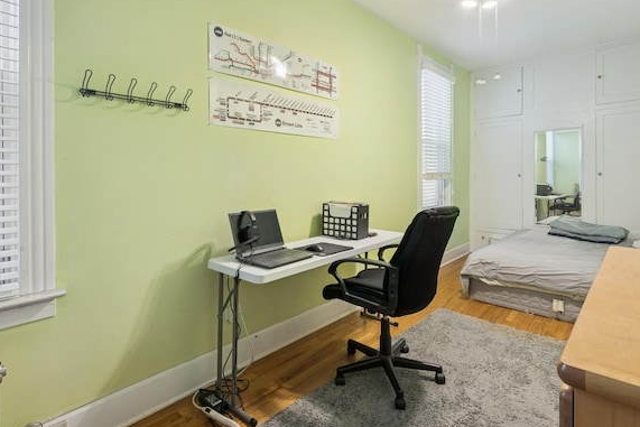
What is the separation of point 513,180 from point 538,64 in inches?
59.5

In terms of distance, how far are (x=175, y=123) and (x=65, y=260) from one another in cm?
85

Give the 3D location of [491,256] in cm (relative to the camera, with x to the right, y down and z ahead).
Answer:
(162, 41, 338)

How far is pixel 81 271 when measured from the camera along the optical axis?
1544mm

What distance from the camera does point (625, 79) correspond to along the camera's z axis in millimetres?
4181

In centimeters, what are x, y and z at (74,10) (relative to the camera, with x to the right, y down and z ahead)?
(-105, -87, 150)

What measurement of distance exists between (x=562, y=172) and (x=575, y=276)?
7.47 feet

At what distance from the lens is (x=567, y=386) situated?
0.62 m

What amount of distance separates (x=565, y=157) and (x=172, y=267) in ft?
16.0

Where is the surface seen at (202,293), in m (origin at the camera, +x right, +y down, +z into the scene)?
(-0.68, 0.46, 2.01)

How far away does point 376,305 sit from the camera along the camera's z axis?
6.30 feet

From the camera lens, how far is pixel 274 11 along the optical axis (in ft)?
7.78

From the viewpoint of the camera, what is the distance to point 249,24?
2.22 meters

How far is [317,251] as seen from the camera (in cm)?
212

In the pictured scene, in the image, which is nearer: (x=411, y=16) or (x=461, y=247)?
(x=411, y=16)

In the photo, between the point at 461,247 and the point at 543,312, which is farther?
the point at 461,247

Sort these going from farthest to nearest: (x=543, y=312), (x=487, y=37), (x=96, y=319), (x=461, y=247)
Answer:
(x=461, y=247) > (x=487, y=37) > (x=543, y=312) > (x=96, y=319)

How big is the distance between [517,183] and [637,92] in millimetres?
1520

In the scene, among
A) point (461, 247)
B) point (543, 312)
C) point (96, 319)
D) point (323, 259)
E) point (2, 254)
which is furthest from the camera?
point (461, 247)

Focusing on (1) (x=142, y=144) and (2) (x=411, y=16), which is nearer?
(1) (x=142, y=144)

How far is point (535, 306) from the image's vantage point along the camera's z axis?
313 centimetres

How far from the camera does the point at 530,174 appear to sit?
4.82m

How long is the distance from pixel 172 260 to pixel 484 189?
4.67 metres
